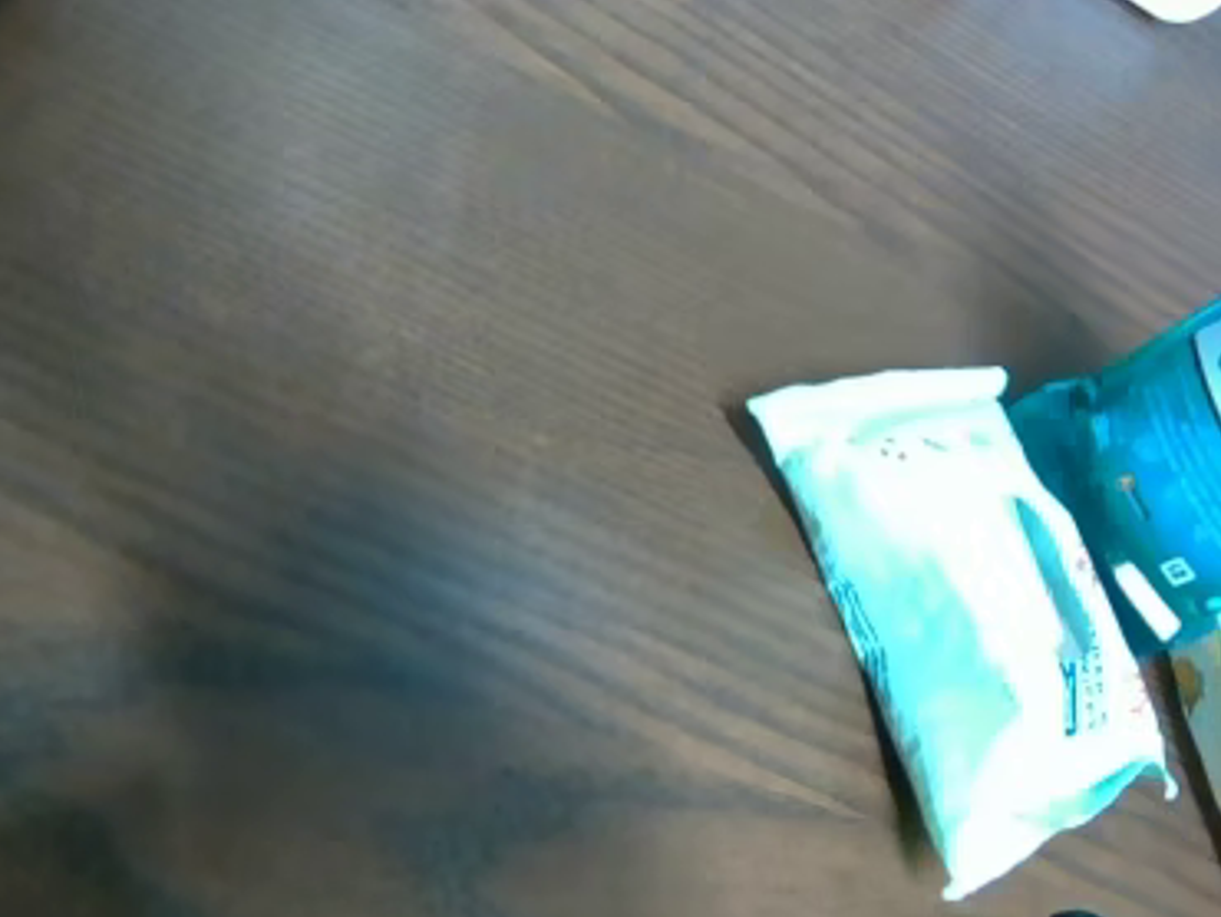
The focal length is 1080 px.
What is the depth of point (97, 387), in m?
0.210
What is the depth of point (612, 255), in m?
0.275
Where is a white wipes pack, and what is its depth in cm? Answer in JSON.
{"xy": [952, 559], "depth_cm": 24.0}
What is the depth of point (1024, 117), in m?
0.372
